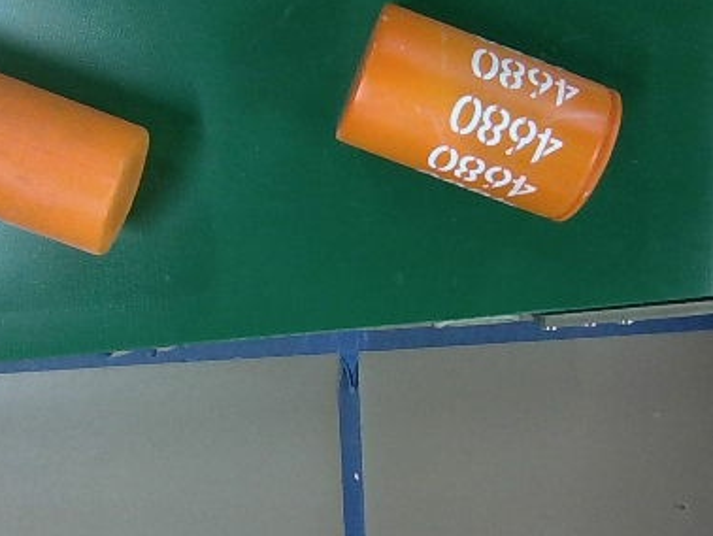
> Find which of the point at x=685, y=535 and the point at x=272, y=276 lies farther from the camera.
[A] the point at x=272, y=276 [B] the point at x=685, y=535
[B]
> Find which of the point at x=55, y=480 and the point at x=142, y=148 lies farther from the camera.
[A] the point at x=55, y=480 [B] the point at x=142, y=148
[A]
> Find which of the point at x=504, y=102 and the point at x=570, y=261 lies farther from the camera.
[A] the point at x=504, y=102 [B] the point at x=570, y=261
[B]
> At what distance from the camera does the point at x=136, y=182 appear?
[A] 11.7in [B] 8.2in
[A]
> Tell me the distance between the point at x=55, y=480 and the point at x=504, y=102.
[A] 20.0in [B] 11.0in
[B]
